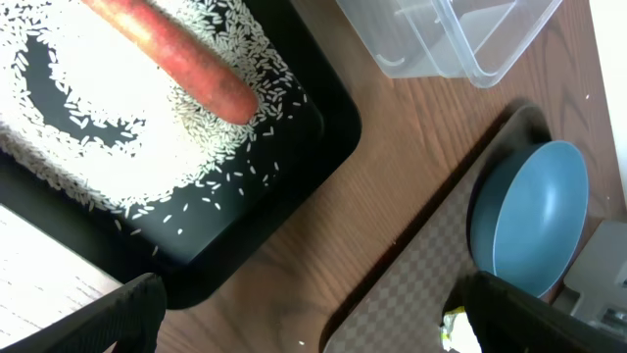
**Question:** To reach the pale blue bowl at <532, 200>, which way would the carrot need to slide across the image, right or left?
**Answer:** right

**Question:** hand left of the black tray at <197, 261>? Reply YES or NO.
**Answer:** NO

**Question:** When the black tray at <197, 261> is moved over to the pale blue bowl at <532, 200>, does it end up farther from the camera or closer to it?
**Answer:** farther

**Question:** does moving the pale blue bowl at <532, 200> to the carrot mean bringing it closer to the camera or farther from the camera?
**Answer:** closer

